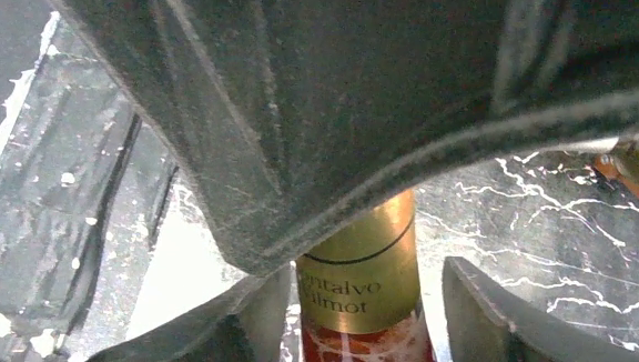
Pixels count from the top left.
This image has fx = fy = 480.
Q: Report the depth value at the spot at pixel (x=69, y=126). Answer in a sentence.
A: Relative to the camera, the spot at pixel (x=69, y=126) sits at a depth of 12.5 inches.
Q: Which object lies further away from the lens, the spot at pixel (x=605, y=69) or the spot at pixel (x=264, y=263)? Answer in a sentence.
A: Comparing the spot at pixel (x=264, y=263) and the spot at pixel (x=605, y=69), the more distant object is the spot at pixel (x=264, y=263).
Q: Tell me the distance between the camera and the spot at pixel (x=68, y=47). Answer in a sentence.
A: The picture puts the spot at pixel (x=68, y=47) at a depth of 12.9 inches.
Q: Is the separation between the spot at pixel (x=570, y=257) and the camera under 5.9 inches? Return a boolean.
A: false
Q: dist the spot at pixel (x=264, y=263) to the spot at pixel (x=69, y=126)? Answer in a sentence.
A: The vector from the spot at pixel (x=264, y=263) to the spot at pixel (x=69, y=126) has a length of 10.6 inches.
Q: Range to the spot at pixel (x=103, y=117)? Answer in a sentence.
A: Measured from the camera, the spot at pixel (x=103, y=117) is 12.7 inches away.
Q: Find the depth of the spot at pixel (x=70, y=123). Answer in a sentence.
A: The camera is separated from the spot at pixel (x=70, y=123) by 12.5 inches.
